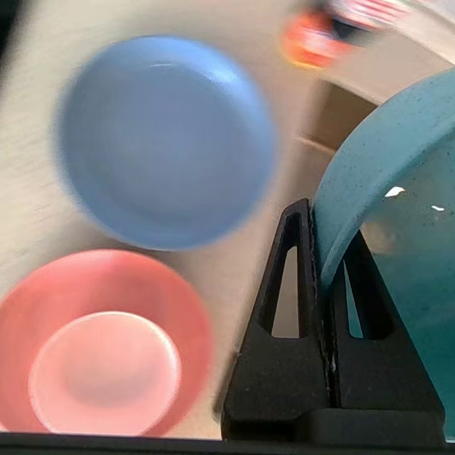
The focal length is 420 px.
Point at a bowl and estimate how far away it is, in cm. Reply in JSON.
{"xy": [169, 136], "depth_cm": 40.3}
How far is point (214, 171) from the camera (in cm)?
41.6
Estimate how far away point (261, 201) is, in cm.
43.9
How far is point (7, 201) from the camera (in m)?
0.360
